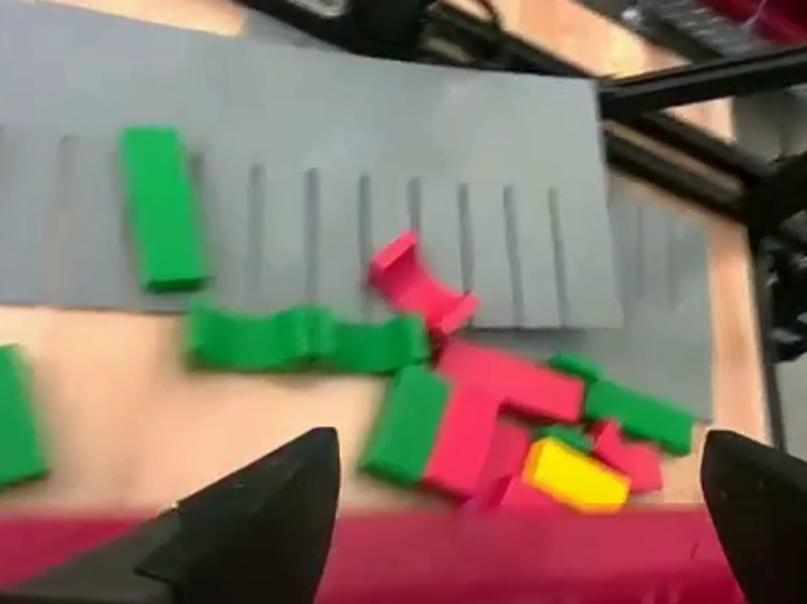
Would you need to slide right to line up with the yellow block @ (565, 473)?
Yes.
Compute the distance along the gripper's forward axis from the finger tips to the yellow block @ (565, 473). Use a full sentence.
Depth-wise, along the approach, the yellow block @ (565, 473) lies in front of the fingers by 211 mm.
